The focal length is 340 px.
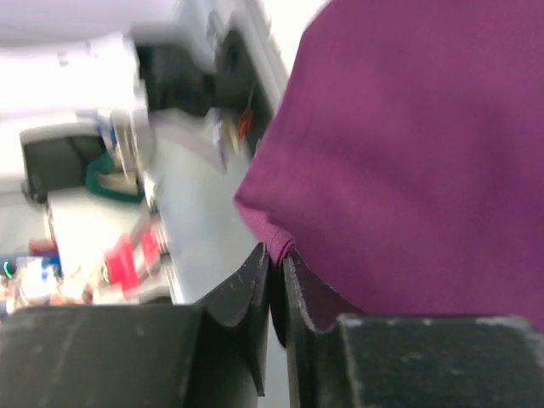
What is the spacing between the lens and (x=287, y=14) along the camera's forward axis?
0.377 m

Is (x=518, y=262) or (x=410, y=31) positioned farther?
(x=410, y=31)

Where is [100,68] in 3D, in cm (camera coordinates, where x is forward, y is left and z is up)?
(32.5, 17.5, 13.8)

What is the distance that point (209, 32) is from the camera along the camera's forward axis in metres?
0.523

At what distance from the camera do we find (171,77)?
0.346 metres

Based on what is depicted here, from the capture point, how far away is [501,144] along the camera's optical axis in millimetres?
182

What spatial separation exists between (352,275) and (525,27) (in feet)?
0.561

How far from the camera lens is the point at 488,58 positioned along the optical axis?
18.3 centimetres

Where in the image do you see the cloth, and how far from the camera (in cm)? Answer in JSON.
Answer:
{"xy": [416, 144], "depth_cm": 21.0}

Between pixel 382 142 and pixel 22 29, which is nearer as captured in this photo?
pixel 382 142

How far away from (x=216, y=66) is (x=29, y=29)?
1.470ft

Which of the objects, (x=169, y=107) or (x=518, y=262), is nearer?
(x=518, y=262)

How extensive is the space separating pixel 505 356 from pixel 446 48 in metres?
0.215

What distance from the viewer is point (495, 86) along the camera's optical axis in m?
0.181

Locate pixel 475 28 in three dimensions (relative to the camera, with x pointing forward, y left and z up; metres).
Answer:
(0.187, -0.111, 0.102)

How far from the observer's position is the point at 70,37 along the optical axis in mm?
627

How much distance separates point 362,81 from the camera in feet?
0.767

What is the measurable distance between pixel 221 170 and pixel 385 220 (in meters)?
0.383
